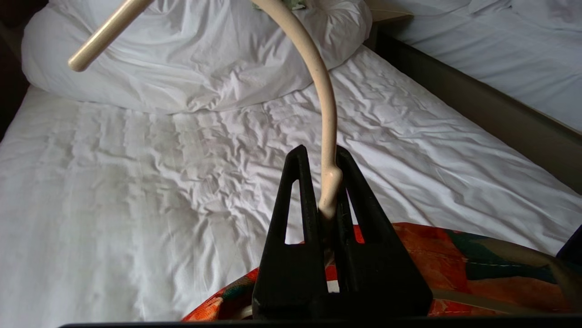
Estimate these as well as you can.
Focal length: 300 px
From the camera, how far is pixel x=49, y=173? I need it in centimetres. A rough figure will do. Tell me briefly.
That's 67 centimeters.
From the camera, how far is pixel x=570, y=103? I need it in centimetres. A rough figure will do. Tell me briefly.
That's 103 centimeters.
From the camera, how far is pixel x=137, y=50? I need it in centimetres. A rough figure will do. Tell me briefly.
That's 77 centimeters.
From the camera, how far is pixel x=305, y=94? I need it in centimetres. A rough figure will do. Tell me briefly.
That's 85 centimeters.
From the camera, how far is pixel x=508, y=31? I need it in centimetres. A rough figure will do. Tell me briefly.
That's 114 centimeters.
